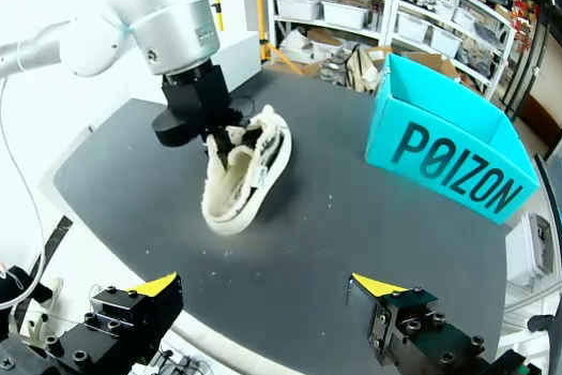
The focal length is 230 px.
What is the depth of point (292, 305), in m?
0.283
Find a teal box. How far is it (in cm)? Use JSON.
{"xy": [438, 135], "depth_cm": 28.7}
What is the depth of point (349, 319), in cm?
26.6
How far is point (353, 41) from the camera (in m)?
1.832
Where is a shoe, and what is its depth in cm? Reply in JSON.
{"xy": [230, 192], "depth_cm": 35.9}
